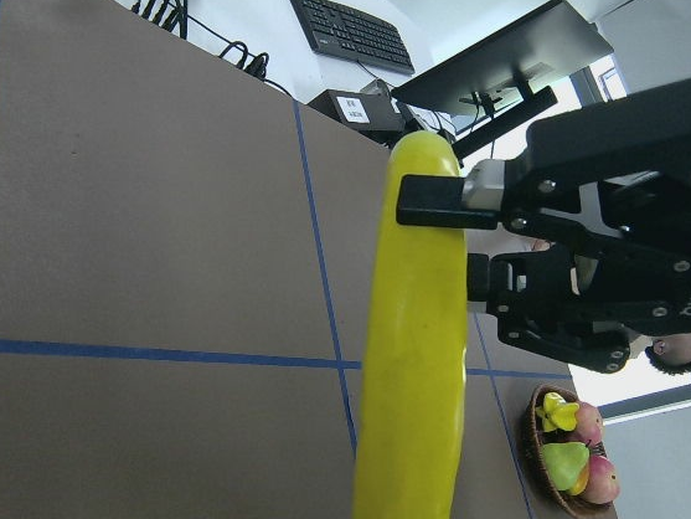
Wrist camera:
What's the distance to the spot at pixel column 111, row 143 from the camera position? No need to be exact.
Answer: About 56 cm.
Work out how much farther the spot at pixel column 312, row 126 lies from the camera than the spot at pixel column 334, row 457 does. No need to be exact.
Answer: Something like 23 cm.
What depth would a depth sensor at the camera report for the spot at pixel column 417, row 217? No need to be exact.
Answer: Looks like 27 cm.
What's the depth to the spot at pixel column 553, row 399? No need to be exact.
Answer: Estimated at 107 cm.
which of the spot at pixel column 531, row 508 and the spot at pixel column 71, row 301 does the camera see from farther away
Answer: It's the spot at pixel column 531, row 508.
